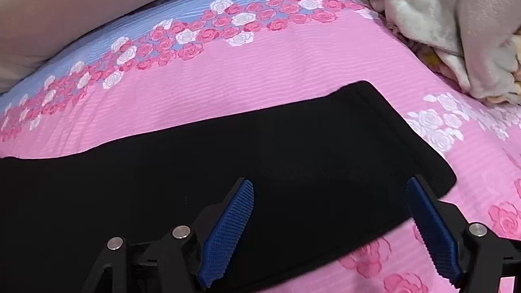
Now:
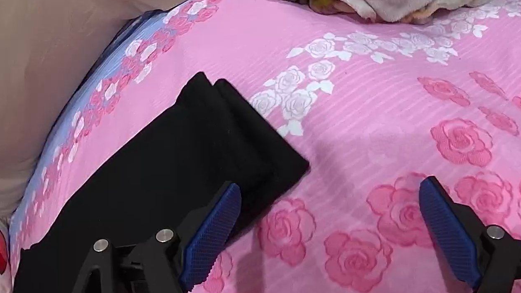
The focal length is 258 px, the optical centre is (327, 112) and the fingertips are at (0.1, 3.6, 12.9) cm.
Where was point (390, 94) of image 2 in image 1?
[494, 153]
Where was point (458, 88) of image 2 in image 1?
[517, 161]
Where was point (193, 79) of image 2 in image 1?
[357, 83]
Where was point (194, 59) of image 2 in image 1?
[321, 57]
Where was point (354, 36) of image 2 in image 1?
[461, 101]
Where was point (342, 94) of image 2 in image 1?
[469, 144]
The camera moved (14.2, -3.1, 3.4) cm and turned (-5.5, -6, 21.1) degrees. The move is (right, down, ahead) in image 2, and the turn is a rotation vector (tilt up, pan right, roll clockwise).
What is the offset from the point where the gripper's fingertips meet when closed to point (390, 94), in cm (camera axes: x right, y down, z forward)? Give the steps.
Same point in image 1: (494, 153)
Lens distortion: too large to triangulate
Depth by eye ≈ 15.6 cm
Right of the camera = (x − centre x) × depth ÷ focal length = (390 − 327) × 15.6 ÷ 258 = 3.8 cm
Down from the camera = (y − centre y) × depth ÷ focal length = (94 − 112) × 15.6 ÷ 258 = -1.1 cm
Offset = (right, down, depth) − fingertips = (3.8, -1.1, 15.6) − (0.1, 3.6, 12.9) = (3.7, -4.7, 2.7) cm
Would closing now pinch that exact spot? no
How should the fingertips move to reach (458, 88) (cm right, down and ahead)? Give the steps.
Same point in image 1: (517, 161)
Lens distortion: too large to triangulate
Depth by eye ≈ 16.5 cm
Right of the camera ≈ 9.2 cm
Down from the camera ≈ -1.7 cm
Offset = (right, down, depth) − fingertips = (9.2, -1.7, 16.5) − (0.1, 3.6, 12.9) = (9.1, -5.3, 3.6) cm
Would closing now pinch that exact spot? no
